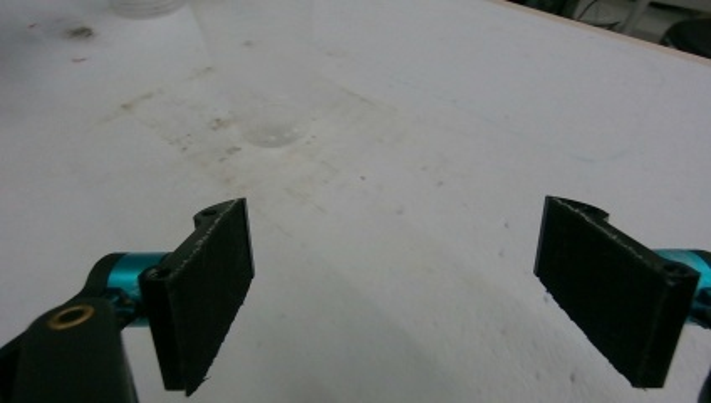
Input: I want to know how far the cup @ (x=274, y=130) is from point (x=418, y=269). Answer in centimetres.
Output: 13.3 centimetres
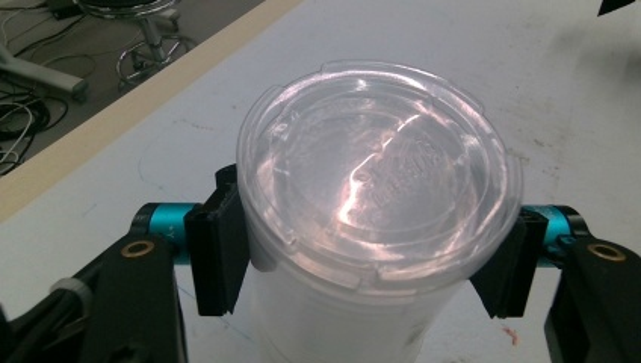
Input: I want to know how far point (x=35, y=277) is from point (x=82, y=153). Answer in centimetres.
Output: 13.0 centimetres
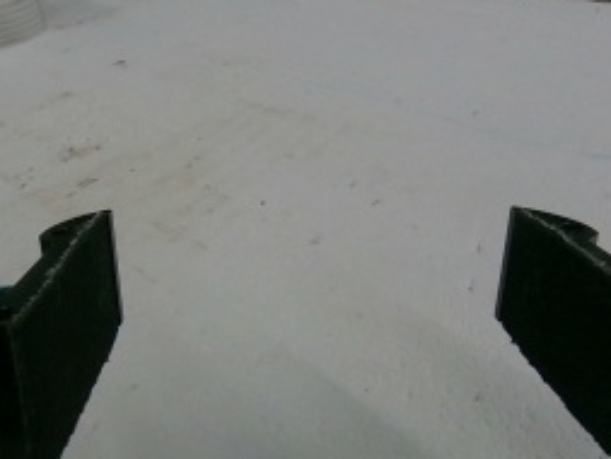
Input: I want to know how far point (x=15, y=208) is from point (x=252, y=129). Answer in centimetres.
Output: 11.5 centimetres
